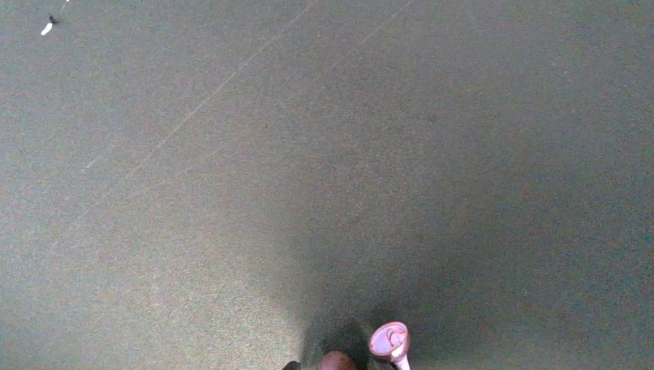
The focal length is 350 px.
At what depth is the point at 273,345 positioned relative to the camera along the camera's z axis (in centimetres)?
11.7

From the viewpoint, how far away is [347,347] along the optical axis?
0.113 m

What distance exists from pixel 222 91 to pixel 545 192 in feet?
0.357

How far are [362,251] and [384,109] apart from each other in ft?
0.151

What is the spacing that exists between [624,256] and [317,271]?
0.294 feet

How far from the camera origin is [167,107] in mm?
126

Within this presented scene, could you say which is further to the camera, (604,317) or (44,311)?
(44,311)

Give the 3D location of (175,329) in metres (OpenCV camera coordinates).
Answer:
(-0.054, 0.051, 0.124)

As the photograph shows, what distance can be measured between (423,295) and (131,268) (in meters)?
0.103

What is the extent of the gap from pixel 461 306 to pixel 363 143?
0.059m

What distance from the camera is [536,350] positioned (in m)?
0.103

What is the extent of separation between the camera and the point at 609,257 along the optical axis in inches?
3.93

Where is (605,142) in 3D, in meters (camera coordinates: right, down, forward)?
(0.081, -0.012, 0.101)

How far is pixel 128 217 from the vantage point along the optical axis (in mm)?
128

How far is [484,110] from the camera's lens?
10.7cm

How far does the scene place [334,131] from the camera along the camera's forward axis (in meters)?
0.115

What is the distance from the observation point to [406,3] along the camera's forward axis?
4.41 inches

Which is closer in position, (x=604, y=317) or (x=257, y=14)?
(x=604, y=317)

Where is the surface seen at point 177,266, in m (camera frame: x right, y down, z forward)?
(-0.053, 0.029, 0.124)

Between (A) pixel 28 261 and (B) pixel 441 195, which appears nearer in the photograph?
(B) pixel 441 195

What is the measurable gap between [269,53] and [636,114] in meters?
0.113
